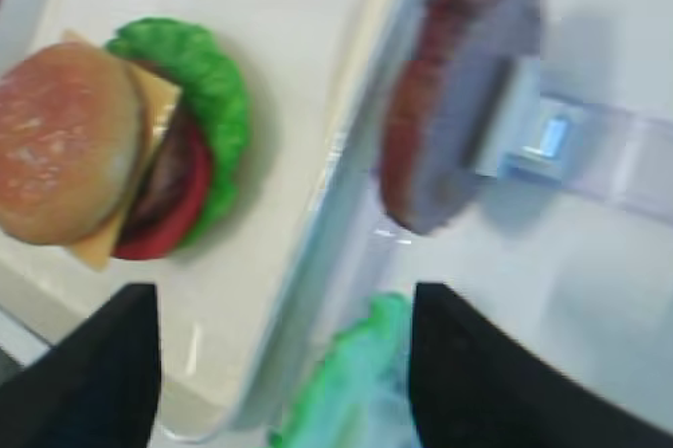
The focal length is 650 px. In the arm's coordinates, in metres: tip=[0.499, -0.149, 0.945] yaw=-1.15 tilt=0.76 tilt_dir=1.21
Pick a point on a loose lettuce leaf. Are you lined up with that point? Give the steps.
Loose lettuce leaf: pixel (336, 427)
Going straight down, the gripper lands at: (508, 302)
Gap right in the image: about -0.039 m
Gap up in the image: about -0.039 m
Image right, in the arm's axes = (cos(yaw), sin(yaw)) = (cos(-1.15), sin(-1.15)) = (0.408, -0.913)
Image up, in the arm's axes = (-sin(yaw), cos(yaw)) = (0.913, 0.408)
Move = gap right * image right + gap up * image up = -0.039 * (0.408, -0.913) + (-0.039) * (0.913, 0.408) = (-0.052, 0.020) m
Goal = tip + move = (0.499, -0.149) + (-0.052, 0.020) = (0.447, -0.129) m
Distance to move = sqrt((-0.052)^2 + 0.020^2) = 0.056 m
Lined up (within 0.02 m)? 0.056 >= 0.02, so no
